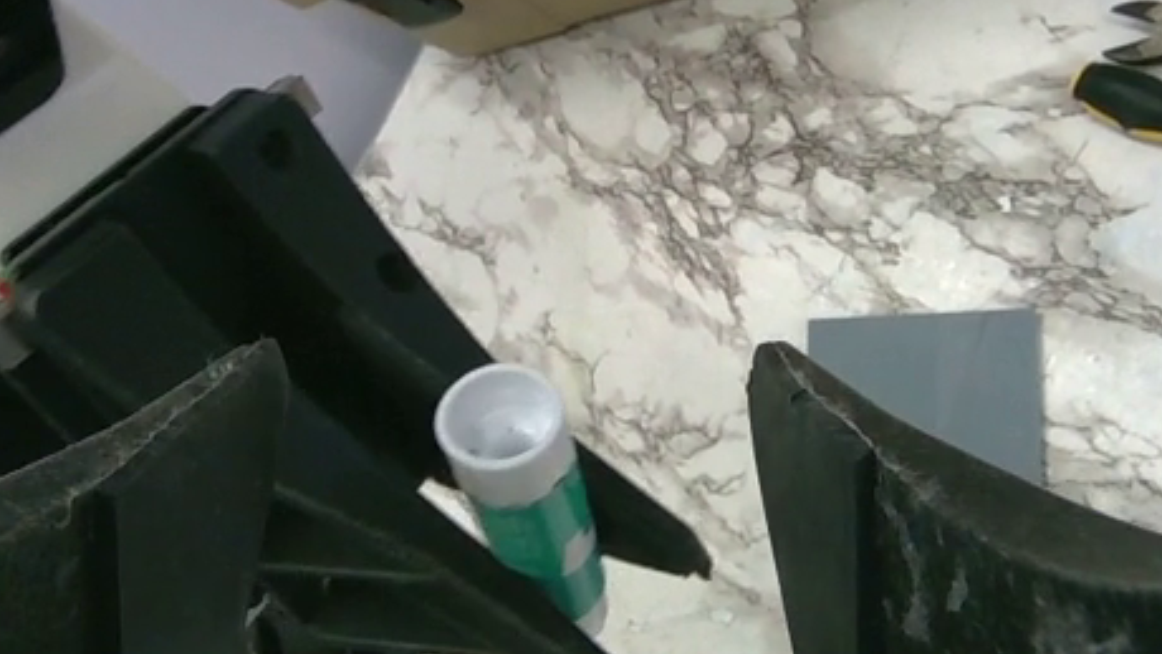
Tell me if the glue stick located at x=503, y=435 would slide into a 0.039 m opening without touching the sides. yes
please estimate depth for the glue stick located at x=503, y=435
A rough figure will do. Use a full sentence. In camera coordinates, the glue stick located at x=503, y=435 has a depth of 0.15 m.
